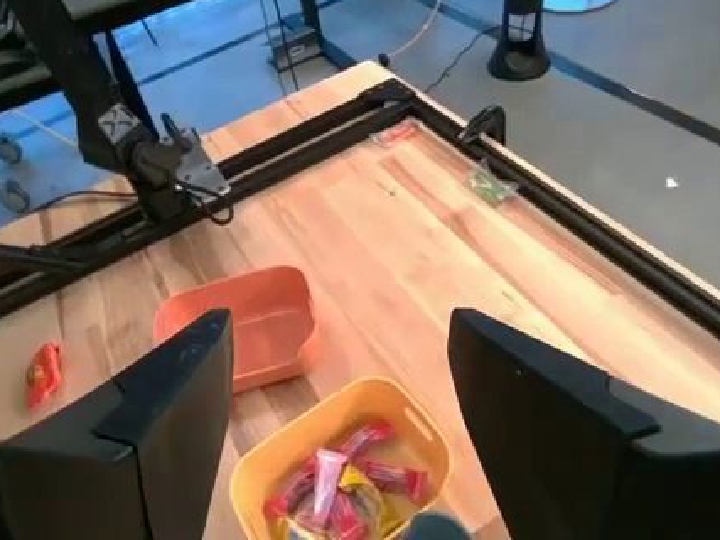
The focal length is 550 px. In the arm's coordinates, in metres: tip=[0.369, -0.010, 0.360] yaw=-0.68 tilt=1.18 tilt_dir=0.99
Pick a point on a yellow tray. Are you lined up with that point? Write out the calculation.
Yellow tray: pixel (253, 475)
Going straight down, the gripper lands: below the picture
Error right in the picture ≈ -0.121 m
Error up in the picture ≈ 0.117 m
Picture right, in the arm's axes = (cos(yaw), sin(yaw)) = (cos(-0.68), sin(-0.68)) = (0.778, -0.629)
Picture up, in the arm's axes = (-sin(yaw), cos(yaw)) = (0.629, 0.778)
Move = error right × picture right + error up × picture up = -0.121 × (0.778, -0.629) + 0.117 × (0.629, 0.778) = (-0.021, 0.167) m
Target = tip + move = (0.369, -0.010) + (-0.021, 0.167) = (0.348, 0.157) m
Distance to move = √((-0.021)² + 0.167²) = 0.168 m
Lined up (within 0.02 m)? 0.168 ≥ 0.02, so no
